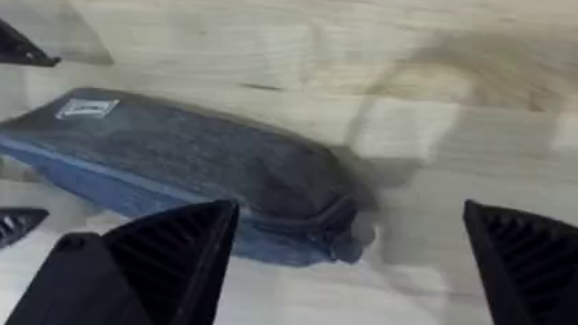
The camera is separated from the bag at (182, 176) by 11.9 in.
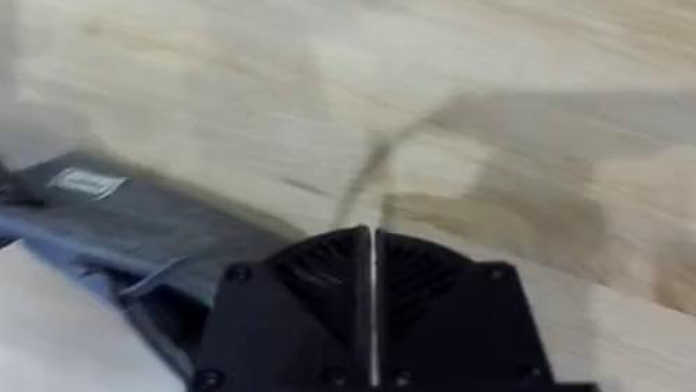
The camera is separated from the pouch at (120, 219) by 11.1 in.
